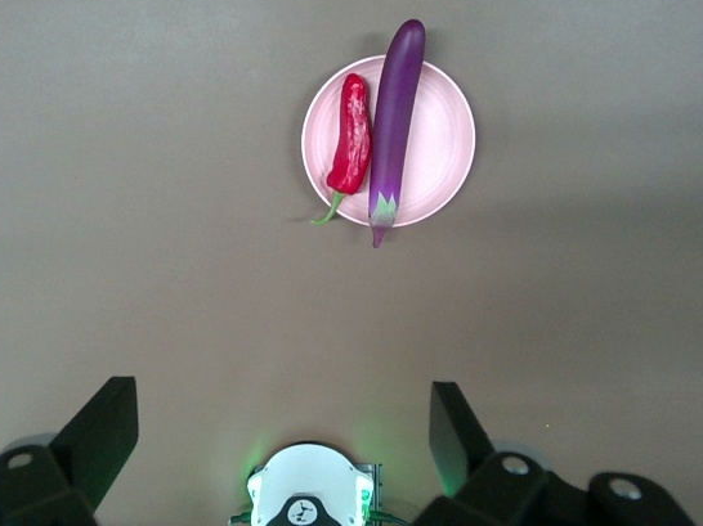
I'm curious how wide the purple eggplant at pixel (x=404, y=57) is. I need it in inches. 1.4
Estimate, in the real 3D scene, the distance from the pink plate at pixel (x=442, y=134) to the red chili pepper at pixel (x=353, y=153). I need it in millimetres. 113
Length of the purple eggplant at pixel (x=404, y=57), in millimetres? 244
